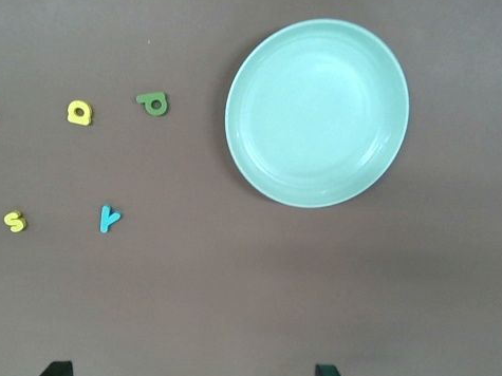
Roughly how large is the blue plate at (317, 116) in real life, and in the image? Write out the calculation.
Physical span ≈ 19.8 cm
Edge pixels: (317, 20), (317, 206)
Apparent span = 206 - 20 = 186 px
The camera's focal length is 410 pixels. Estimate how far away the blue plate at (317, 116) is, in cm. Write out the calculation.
Depth = focal length · physical span / apparent span = 410 · 19.8 / 186 = 43.6 cm
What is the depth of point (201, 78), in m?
0.45
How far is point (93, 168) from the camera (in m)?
0.49
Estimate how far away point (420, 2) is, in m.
0.42
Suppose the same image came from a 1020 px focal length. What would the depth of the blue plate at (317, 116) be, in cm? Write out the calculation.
Depth = focal length · physical span / apparent span = 1020 · 19.8 / 186 = 108.6 cm
